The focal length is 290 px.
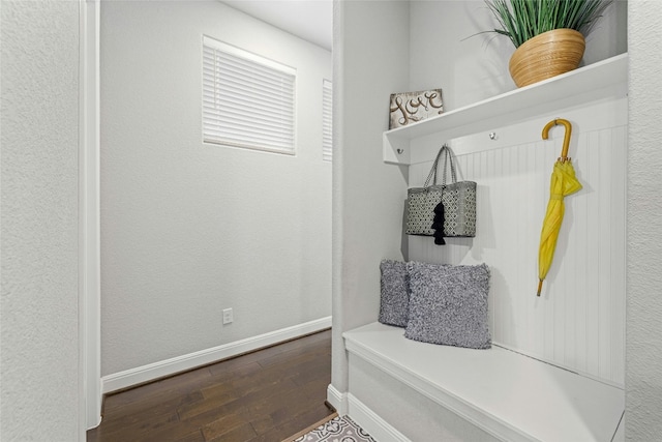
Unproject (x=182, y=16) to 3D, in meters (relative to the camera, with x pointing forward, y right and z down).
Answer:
(2.05, -1.05, -1.44)

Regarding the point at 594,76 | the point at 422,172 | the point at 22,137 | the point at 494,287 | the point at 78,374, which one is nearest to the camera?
the point at 22,137

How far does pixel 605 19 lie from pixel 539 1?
275mm

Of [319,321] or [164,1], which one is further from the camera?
[319,321]

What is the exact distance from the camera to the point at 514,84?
146 centimetres

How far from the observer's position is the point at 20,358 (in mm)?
400

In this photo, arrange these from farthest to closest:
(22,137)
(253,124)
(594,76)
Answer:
(253,124)
(594,76)
(22,137)

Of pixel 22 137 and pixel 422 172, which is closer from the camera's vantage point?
pixel 22 137

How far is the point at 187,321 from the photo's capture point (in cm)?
210

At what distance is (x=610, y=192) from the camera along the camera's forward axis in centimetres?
116

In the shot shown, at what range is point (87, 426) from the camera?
4.95 ft

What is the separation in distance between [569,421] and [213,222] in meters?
2.18

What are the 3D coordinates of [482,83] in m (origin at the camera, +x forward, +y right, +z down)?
(1.58, 0.82, -0.74)

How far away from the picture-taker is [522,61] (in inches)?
48.0

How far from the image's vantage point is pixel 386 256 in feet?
5.93

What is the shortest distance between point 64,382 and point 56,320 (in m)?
0.18

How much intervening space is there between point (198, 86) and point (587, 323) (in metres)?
2.65

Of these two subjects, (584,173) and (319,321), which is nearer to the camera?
(584,173)

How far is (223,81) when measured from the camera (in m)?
2.30

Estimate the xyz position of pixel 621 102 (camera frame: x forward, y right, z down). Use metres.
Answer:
(1.13, 1.12, -0.46)

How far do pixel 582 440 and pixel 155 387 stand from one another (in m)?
2.17

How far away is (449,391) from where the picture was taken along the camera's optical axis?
109 cm

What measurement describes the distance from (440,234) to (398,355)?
64 centimetres
